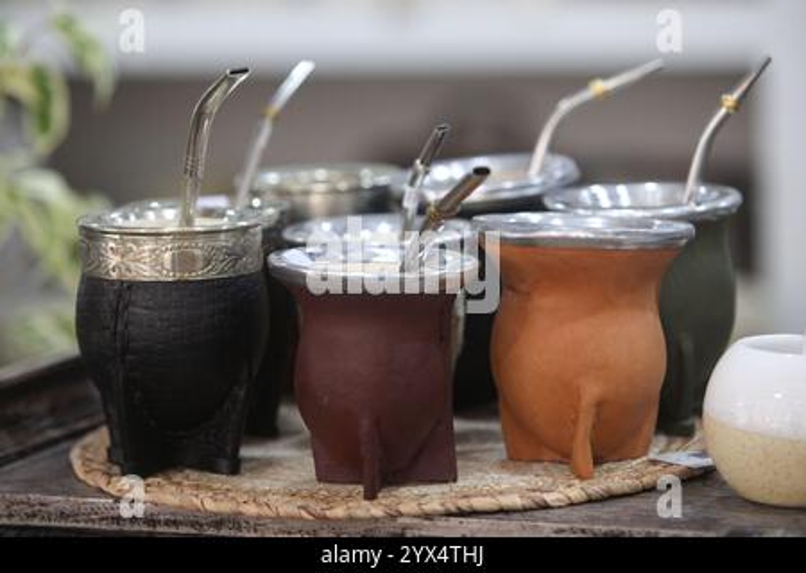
How wide must the gripper open to fit around the bombilla straw at (203, 138)?
Approx. 0.009 m.
How long is it, the woven placemat?
Approx. 0.274 m.
How long is the terracotta mate cup at (579, 333) from one end to the other?
Approx. 0.115 m.
Estimate how far from the lens the straw with gold band at (715, 126) is.
Approx. 1.110 m.
Roughly how far is the woven placemat at (307, 496) from the straw with gold band at (715, 126) in the actual scene?
Approx. 0.277 m.
